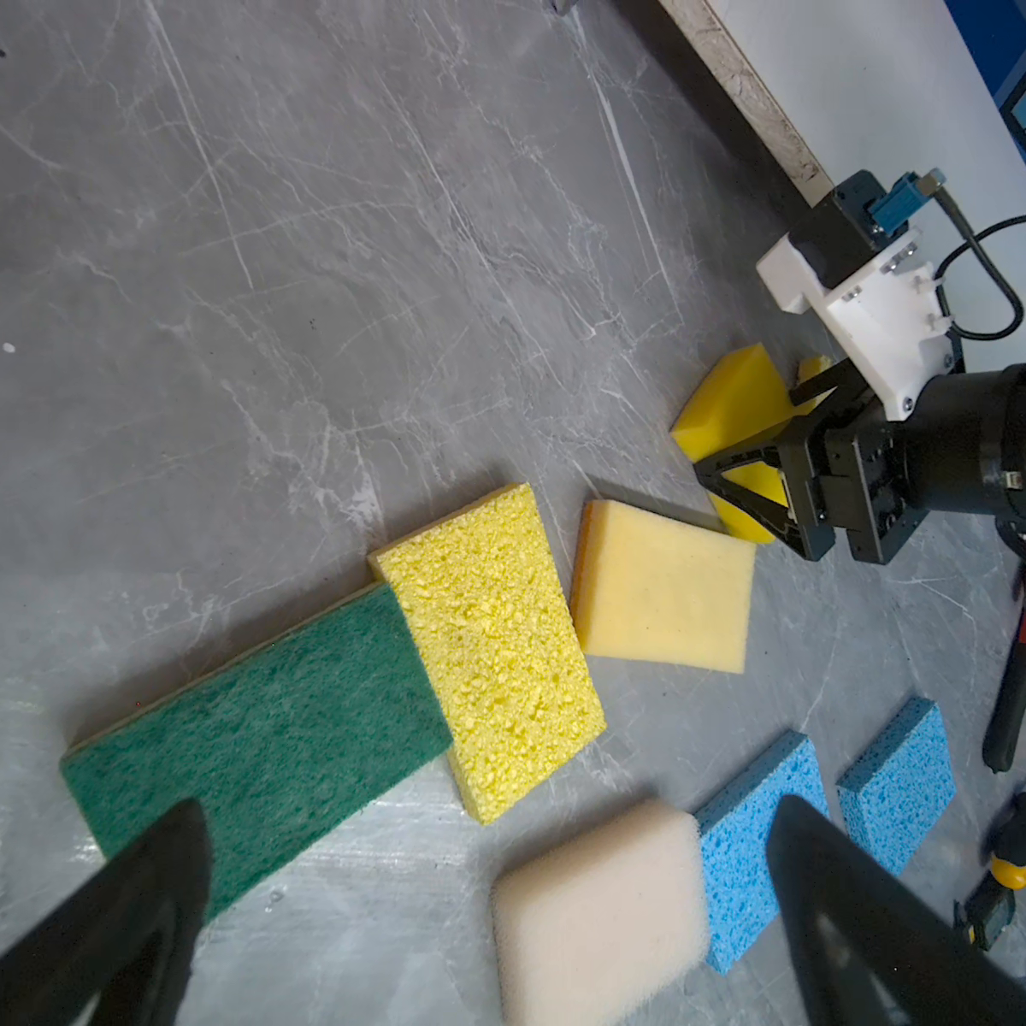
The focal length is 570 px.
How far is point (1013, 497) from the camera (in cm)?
22.5
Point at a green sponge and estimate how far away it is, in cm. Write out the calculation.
Pixel: (285, 739)
Edges: (219, 669), (313, 841)
Apparent size = √((313 - 219)² + (841 - 669)²) = 196 px
Actual size ≈ 6.7 cm
Distance from the camera = focal length × actual size / apparent size = 570 × 6.7 / 196 = 19.5 cm
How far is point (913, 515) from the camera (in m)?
0.263
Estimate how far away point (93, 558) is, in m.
0.191
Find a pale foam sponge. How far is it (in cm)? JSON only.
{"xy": [599, 913], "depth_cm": 26.2}
